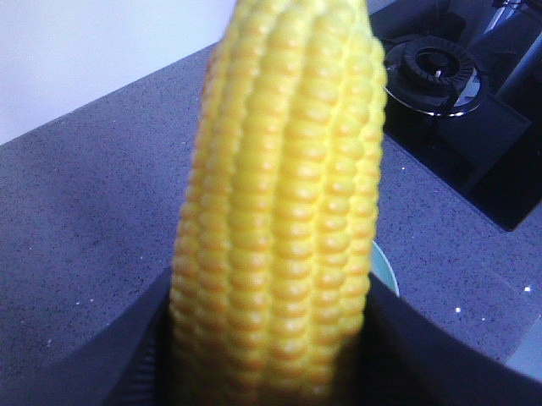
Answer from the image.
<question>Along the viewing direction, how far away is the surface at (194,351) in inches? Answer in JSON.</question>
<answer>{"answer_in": 3.5}</answer>
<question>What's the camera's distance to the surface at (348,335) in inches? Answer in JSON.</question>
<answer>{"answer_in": 3.5}</answer>
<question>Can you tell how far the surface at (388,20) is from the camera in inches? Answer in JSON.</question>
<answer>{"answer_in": 29.7}</answer>
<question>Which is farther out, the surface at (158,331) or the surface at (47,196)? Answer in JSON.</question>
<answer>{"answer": "surface at (47,196)"}</answer>
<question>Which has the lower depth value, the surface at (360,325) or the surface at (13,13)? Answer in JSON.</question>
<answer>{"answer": "surface at (360,325)"}</answer>
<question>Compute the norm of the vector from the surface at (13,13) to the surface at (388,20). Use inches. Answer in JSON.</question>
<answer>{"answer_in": 23.3}</answer>
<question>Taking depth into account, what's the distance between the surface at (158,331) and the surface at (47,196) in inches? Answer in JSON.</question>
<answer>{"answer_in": 19.6}</answer>
